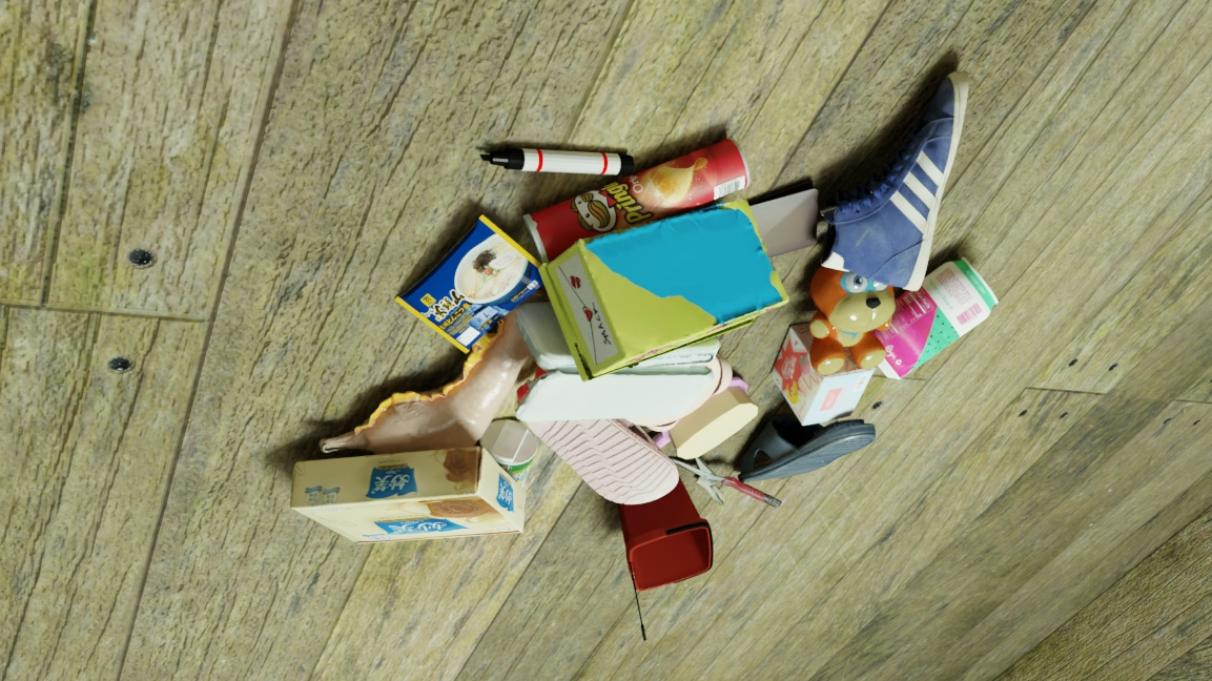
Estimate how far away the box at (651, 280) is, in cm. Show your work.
Edges: (558, 319), (764, 245)
Actual size across the line of sight ≈ 21.1 cm
Size in the image = sqrt((764 - 558)^2 + (319 - 245)^2) = 219 px
Focal length ≈ 960 px
Depth = focal length * actual size / size in the image = 960 * 21.1 / 219 = 92.5 cm
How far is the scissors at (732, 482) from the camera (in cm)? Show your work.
Edges: (677, 458), (772, 507)
Actual size across the line of sight ≈ 15.3 cm
Size in the image = sqrt((772 - 677)^2 + (507 - 458)^2) = 107 px
Depth = focal length * actual size / size in the image = 960 * 15.3 / 107 = 137.3 cm
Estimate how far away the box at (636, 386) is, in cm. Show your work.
Edges: (526, 344), (718, 349)
Actual size across the line of sight ≈ 19.7 cm
Size in the image = sqrt((718 - 526)^2 + (349 - 344)^2) = 192 px
Depth = focal length * actual size / size in the image = 960 * 19.7 / 192 = 98.5 cm
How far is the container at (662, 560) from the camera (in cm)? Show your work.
Edges: (618, 505), (645, 639)
Actual size across the line of sight ≈ 18.7 cm
Size in the image = sqrt((645 - 618)^2 + (639 - 505)^2) = 137 px
Depth = focal length * actual size / size in the image = 960 * 18.7 / 137 = 131.0 cm
